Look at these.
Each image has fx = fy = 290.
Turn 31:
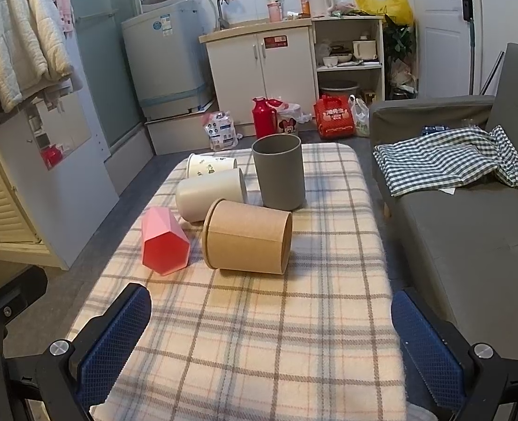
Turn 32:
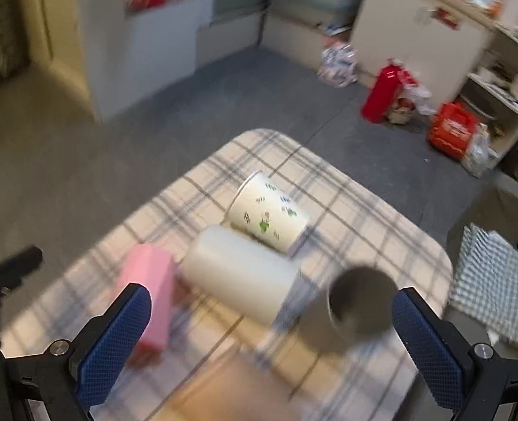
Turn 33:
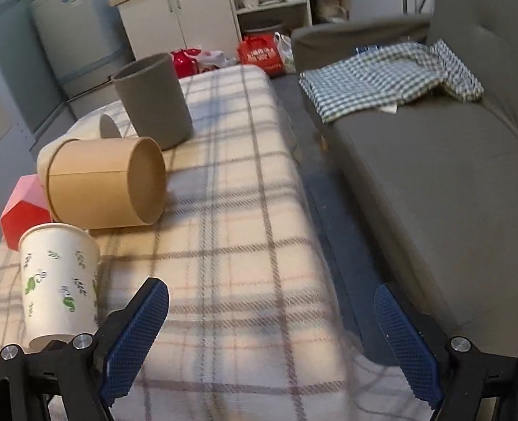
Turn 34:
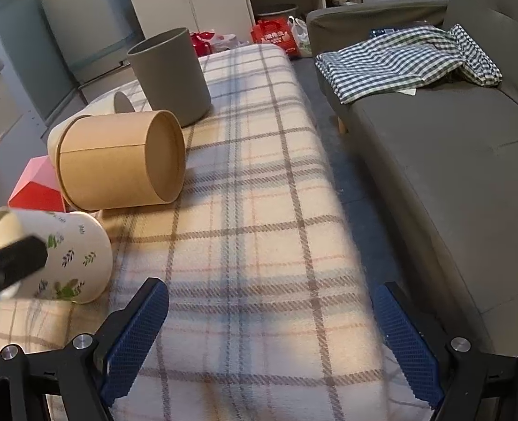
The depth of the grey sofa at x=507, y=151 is 42.6 centimeters.
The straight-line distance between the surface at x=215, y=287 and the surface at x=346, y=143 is 93.1 centimeters.
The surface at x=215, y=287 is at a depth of 17.6 centimeters.
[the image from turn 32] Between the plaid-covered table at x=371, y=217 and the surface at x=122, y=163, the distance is 96.6 centimeters.
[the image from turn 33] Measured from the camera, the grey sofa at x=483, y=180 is 44.9 centimeters away.
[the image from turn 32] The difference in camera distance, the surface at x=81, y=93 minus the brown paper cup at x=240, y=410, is 95.9 centimeters.
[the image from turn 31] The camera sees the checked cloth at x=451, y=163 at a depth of 75.5 centimeters.
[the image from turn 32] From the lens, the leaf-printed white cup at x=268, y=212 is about 30.9 centimeters away.
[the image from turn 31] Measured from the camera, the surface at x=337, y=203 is 43.8 centimeters away.
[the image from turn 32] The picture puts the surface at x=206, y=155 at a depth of 111.9 centimeters.
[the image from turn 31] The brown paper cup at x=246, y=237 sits 31.2 centimeters from the camera.
